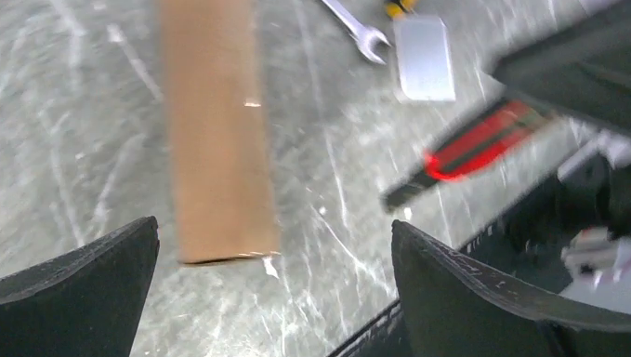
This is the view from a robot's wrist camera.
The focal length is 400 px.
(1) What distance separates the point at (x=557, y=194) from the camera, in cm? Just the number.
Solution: 54.2
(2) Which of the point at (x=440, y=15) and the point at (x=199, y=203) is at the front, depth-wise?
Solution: point at (x=199, y=203)
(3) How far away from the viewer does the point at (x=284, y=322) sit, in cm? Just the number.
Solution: 42.9
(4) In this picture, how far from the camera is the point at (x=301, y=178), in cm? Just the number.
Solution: 45.7
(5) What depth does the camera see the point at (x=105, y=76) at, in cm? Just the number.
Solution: 41.1
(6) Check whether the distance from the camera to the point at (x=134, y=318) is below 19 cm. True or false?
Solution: True.
